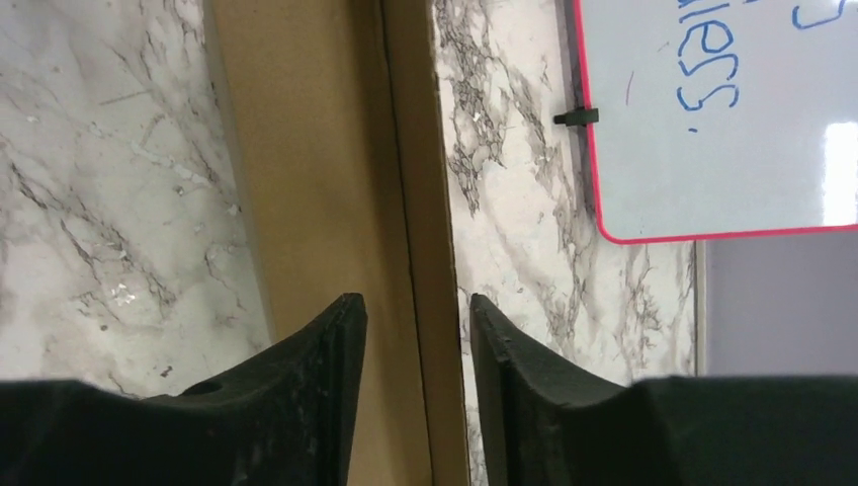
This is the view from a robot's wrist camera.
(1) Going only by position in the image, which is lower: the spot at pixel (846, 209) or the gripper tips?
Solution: The gripper tips are lower in the image.
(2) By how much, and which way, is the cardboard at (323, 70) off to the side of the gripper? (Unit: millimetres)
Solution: Something like 35 mm to the left.
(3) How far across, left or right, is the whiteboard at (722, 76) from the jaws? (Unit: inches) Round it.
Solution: Estimate: 10 in to the right.
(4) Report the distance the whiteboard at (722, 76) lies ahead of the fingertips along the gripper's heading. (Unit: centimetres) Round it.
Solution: About 27 cm.
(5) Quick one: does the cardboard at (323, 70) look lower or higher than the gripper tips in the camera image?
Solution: In the camera image, the cardboard at (323, 70) appears higher than the gripper tips.
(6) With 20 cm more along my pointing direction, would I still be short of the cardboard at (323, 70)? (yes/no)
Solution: No
